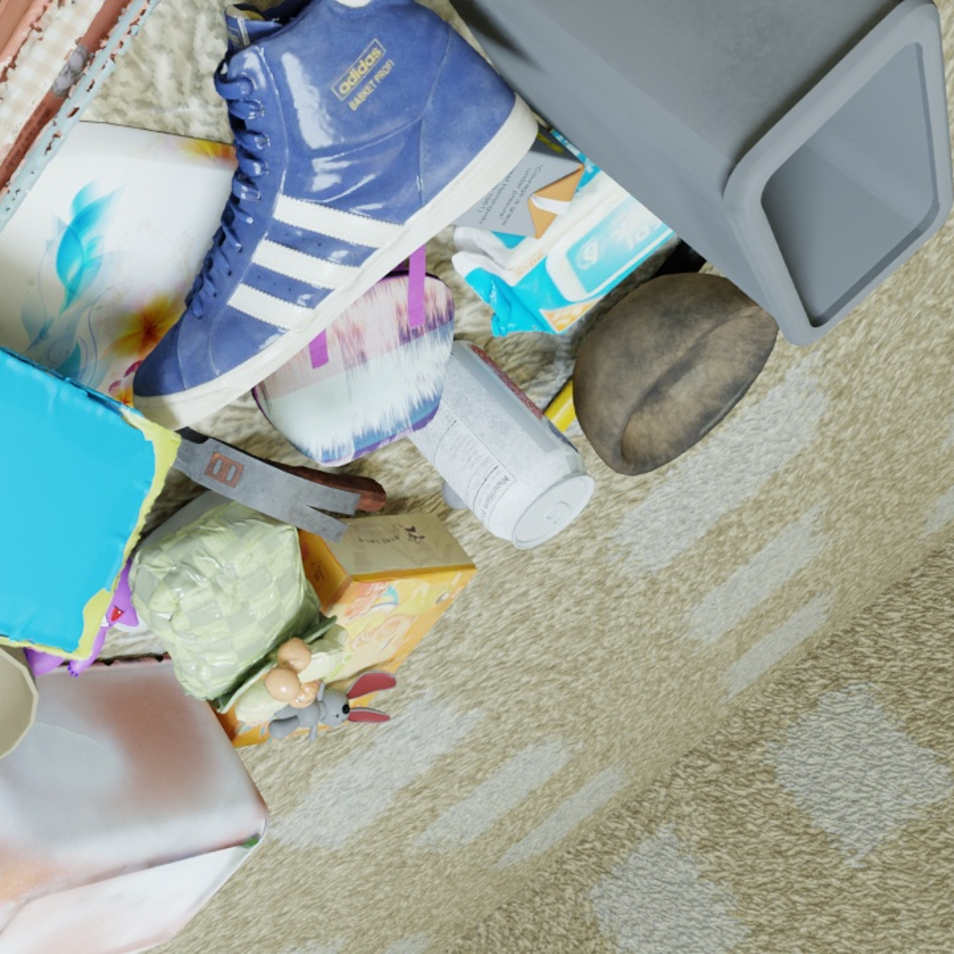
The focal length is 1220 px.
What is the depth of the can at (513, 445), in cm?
81.4
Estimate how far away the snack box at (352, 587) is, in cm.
94.1
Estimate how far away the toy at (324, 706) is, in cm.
91.8
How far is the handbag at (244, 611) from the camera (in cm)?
75.9
